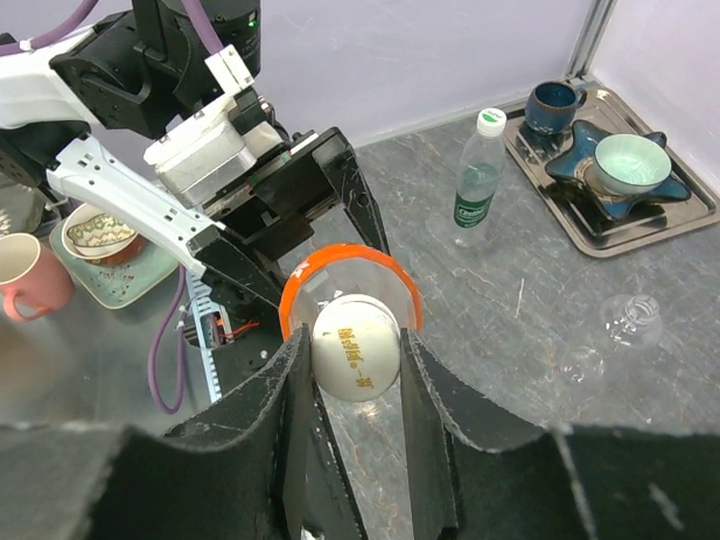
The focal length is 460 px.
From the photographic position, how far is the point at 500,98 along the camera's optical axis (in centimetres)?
92.7

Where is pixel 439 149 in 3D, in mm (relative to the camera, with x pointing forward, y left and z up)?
(820, -143, 216)

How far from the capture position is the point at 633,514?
1.18 inches

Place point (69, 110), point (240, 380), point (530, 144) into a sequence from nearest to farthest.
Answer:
point (69, 110)
point (240, 380)
point (530, 144)

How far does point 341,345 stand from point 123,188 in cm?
46.0

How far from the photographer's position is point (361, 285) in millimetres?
174

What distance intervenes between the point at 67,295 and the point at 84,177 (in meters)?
0.265

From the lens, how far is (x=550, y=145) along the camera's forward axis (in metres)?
0.811

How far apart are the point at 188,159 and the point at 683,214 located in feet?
2.556

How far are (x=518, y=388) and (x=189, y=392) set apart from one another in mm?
432

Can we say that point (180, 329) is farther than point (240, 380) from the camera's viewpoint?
Yes

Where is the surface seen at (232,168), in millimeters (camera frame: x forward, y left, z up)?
(213, 59, 47)

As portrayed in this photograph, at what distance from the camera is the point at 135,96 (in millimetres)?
307

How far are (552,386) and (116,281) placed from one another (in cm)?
63.7

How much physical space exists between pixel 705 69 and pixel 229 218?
2.676ft

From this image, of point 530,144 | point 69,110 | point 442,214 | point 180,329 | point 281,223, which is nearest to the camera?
point 281,223

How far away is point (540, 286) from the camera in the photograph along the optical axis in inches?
26.06

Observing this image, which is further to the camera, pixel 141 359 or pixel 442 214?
pixel 442 214

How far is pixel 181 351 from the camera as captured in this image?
2.074ft

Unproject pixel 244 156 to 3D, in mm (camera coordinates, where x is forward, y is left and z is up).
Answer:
(212, 53, 52)

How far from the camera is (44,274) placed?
618 millimetres

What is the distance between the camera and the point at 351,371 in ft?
0.468

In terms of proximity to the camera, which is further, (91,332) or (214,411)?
(91,332)
